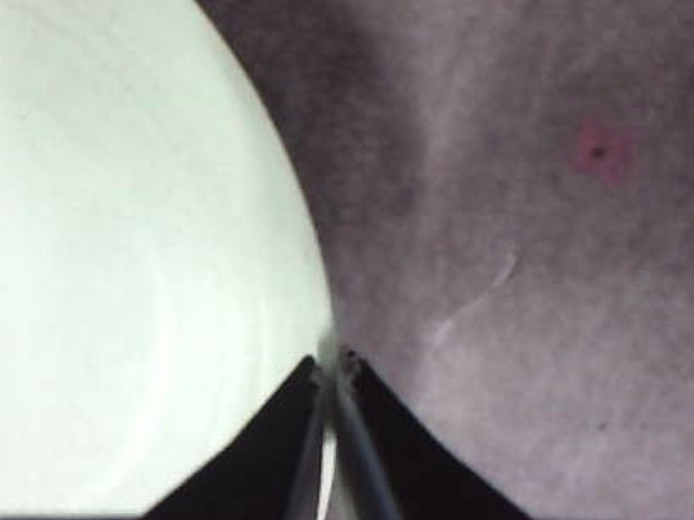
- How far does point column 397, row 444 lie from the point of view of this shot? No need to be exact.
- 4in
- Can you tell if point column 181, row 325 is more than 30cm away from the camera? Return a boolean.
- False
